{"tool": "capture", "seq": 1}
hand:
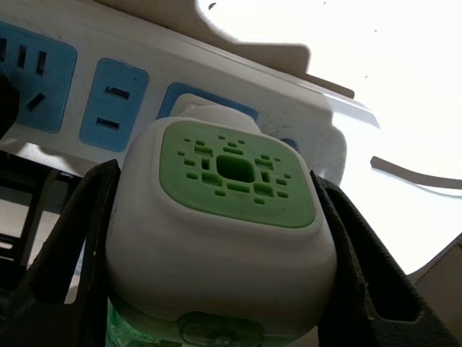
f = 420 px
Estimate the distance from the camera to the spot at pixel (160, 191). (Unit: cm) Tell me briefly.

Its depth is about 8.5 cm.

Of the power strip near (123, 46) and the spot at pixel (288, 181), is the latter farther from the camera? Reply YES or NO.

NO

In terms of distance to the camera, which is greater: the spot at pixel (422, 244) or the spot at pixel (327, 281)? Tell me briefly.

The spot at pixel (422, 244) is the farther one.

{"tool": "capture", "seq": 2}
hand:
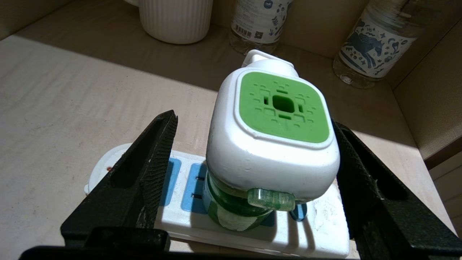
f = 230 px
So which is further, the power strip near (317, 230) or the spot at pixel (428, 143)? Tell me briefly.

The farther one is the spot at pixel (428, 143).

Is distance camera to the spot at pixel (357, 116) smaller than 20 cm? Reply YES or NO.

NO

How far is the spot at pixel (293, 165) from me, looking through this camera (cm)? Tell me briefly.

The spot at pixel (293, 165) sits about 7.7 cm away.

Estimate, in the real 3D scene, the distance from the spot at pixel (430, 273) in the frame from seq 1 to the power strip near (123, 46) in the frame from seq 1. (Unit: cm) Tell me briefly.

Roughly 153.8 cm.

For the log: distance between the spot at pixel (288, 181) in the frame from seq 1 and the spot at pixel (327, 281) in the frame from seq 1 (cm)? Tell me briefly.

They're about 2.4 cm apart.

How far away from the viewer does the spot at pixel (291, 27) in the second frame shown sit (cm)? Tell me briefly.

Looks like 33.9 cm.

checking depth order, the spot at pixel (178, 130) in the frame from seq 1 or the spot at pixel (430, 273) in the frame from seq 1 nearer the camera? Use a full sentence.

That would be the spot at pixel (178, 130) in the frame from seq 1.

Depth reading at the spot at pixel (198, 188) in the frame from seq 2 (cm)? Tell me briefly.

Depth: 14.8 cm.

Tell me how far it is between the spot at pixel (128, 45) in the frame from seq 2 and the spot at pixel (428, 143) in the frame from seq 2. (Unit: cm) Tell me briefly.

About 36.1 cm, straight-line.

